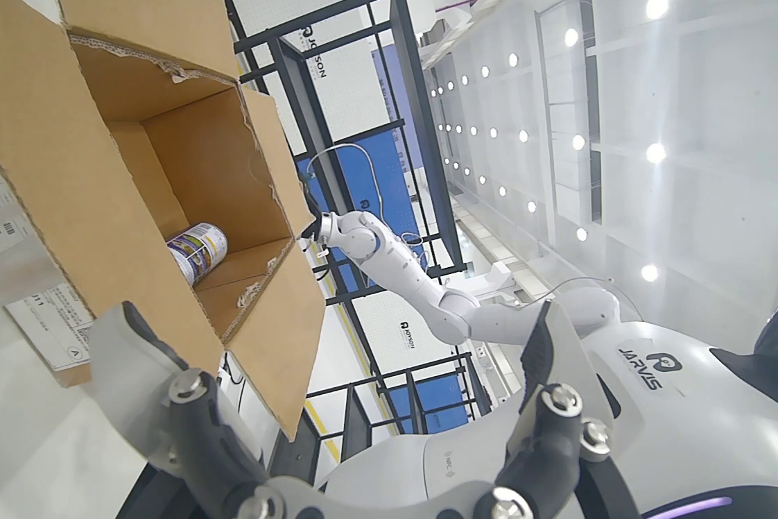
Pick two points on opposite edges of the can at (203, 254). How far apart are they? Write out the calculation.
Actual size ≈ 6.1 cm
Endpoints: (188, 228), (212, 269)
Size in pixels = √((212 - 188)² + (269 - 228)²) = 48 px
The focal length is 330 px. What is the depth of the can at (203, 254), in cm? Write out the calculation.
Distance = focal length · actual size / size in pixels = 330 · 6.1 / 48 = 41.9 cm
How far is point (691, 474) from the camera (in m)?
0.291
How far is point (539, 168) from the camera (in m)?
5.392
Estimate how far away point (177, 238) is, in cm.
40.4
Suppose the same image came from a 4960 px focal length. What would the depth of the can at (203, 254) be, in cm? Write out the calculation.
Distance = focal length · actual size / size in pixels = 4960 · 6.1 / 48 = 630.3 cm
